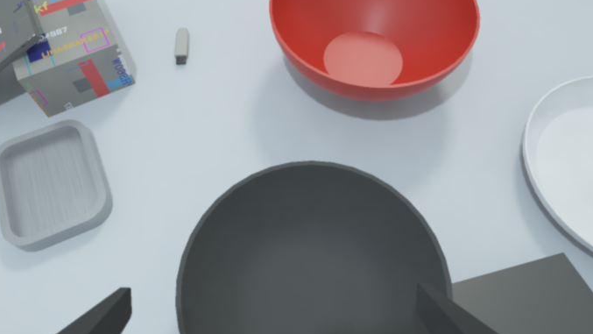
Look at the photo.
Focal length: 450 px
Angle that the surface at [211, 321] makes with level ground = 50°
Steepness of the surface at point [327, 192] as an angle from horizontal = 53°
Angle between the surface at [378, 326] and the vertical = 56°
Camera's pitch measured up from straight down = 29°
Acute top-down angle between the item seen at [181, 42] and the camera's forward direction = 5°
